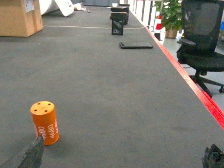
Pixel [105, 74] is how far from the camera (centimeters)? 73.0cm
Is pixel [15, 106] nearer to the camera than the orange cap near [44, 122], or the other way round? the orange cap near [44, 122]
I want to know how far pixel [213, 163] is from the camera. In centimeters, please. 9.3cm
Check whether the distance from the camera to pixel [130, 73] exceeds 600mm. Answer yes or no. yes
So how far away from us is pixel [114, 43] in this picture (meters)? 1.111m
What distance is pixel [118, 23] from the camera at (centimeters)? 125.6cm
